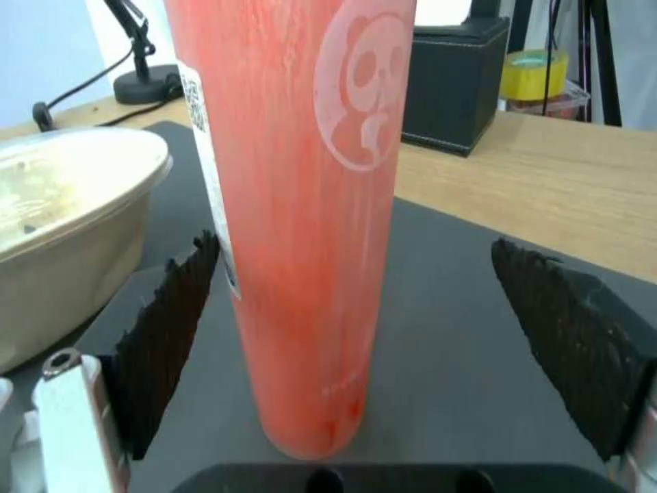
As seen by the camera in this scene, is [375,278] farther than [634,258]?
No

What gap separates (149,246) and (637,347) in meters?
0.293

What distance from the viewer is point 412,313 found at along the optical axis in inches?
8.08

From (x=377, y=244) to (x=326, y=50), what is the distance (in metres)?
0.052

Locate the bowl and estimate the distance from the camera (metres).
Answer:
[68, 226], 0.166 metres

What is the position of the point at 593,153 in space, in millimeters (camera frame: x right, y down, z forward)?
(285, -77, 356)

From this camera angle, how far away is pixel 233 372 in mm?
182

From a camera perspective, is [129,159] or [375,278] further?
[129,159]

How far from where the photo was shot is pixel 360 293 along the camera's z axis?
0.373 feet

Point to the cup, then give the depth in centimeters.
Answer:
(301, 205), 8.9 centimeters

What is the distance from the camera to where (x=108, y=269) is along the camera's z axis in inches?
8.15

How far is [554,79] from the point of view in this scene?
24.12 inches

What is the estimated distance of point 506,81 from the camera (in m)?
0.652

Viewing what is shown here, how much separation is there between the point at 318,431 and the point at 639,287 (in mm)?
217

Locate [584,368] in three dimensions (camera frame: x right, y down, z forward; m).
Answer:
(0.064, 0.023, 0.083)

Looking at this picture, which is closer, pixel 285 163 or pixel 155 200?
pixel 285 163

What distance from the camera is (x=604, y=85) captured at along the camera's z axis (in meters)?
1.655

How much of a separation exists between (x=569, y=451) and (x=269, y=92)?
165 millimetres

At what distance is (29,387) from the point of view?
18.3cm
